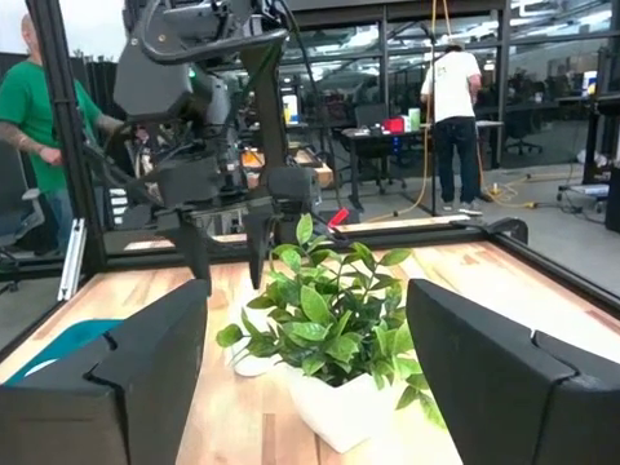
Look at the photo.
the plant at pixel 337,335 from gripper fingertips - 8 inches.
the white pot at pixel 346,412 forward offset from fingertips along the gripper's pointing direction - 6 inches.
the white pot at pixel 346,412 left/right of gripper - Right.
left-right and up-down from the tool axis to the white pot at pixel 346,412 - 2 inches right / 7 inches down.
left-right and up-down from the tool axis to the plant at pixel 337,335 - 1 inch right / 5 inches down.
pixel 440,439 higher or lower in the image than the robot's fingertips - Lower.
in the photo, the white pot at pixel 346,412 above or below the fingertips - Below.
